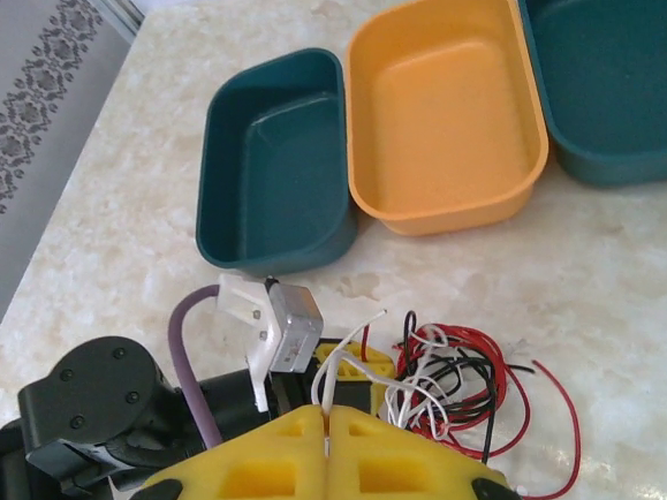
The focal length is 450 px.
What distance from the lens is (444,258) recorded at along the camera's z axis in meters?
0.418

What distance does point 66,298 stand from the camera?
58.7 cm

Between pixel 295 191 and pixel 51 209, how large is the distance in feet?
1.528

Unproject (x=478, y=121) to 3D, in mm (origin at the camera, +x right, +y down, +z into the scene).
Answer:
(143, -127, 453)

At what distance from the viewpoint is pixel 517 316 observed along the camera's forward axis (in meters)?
0.376

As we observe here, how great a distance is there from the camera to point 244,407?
280 millimetres

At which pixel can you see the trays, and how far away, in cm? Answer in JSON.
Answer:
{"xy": [447, 106], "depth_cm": 47.4}

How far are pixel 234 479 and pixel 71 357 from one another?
0.671 feet

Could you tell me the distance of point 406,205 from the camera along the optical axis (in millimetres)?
448

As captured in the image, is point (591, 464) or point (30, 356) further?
point (30, 356)

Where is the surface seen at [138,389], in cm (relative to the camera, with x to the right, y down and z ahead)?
(-9.8, 7.1, 22.4)

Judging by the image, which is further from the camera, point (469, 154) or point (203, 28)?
point (203, 28)

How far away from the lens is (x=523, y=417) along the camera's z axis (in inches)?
13.64

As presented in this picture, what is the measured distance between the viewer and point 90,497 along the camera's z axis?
0.840 ft

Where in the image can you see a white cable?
(332, 372)

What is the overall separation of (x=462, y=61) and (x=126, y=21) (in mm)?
615

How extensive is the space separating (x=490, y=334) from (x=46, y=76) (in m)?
0.739

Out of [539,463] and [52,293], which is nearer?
[539,463]

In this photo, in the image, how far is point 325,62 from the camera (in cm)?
49.2
